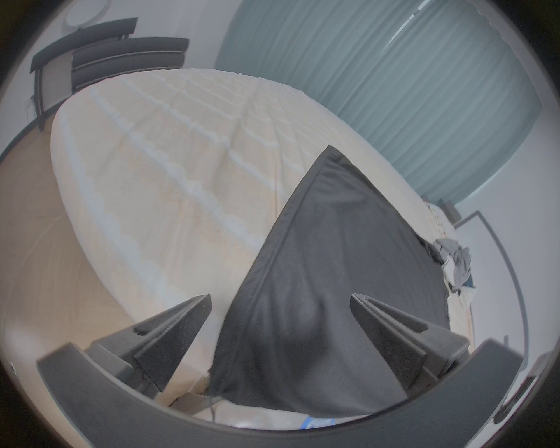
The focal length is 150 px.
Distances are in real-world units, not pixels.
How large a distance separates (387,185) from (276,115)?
47.3 cm

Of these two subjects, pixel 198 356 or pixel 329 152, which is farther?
pixel 329 152

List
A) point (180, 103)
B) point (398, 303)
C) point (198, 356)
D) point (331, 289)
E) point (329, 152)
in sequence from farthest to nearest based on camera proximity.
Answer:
point (329, 152) > point (180, 103) > point (398, 303) > point (331, 289) > point (198, 356)

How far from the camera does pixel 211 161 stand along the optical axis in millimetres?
154

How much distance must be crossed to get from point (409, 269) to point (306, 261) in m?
0.272

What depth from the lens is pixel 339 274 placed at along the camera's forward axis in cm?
14.6

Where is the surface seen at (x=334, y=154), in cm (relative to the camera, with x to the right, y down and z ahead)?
(12.6, -16.1, 31.7)

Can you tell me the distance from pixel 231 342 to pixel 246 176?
6.32 inches

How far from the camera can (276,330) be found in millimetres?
97

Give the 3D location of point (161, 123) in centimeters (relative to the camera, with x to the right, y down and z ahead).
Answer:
(-16.0, -13.8, 15.0)

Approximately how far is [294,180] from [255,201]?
0.077 m

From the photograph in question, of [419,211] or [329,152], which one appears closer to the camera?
[329,152]

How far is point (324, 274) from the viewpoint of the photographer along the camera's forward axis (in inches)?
5.45

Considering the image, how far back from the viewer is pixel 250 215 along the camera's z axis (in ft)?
0.477

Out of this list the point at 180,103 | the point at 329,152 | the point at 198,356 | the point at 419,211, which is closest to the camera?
the point at 198,356

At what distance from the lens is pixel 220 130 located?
19.2 cm

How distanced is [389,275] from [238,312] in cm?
21.8

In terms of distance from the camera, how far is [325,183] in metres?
0.234

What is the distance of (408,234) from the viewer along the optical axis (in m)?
0.333

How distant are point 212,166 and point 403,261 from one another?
354 mm

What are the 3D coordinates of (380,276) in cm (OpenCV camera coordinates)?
(14.1, 7.2, 18.1)

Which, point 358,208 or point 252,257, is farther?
point 358,208

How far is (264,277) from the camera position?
0.376 ft
